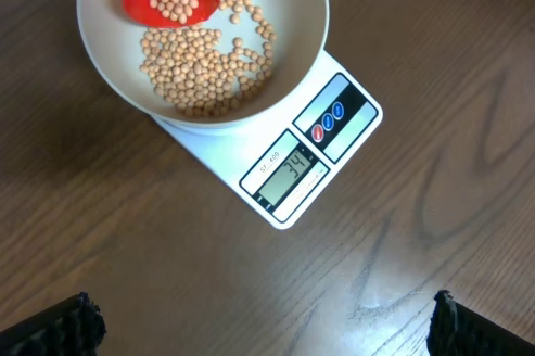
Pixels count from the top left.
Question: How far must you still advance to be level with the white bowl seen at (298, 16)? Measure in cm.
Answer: 24.0 cm.

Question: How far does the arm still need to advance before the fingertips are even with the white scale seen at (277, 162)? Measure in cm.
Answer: 22.6 cm.

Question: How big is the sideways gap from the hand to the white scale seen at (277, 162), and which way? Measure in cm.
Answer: Right by 0.9 cm.

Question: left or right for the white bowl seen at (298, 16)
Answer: Right.

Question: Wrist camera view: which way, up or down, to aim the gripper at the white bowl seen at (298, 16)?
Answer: Up.

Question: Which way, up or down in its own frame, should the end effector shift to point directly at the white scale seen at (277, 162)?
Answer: Down.

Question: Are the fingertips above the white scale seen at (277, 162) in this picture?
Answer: No.

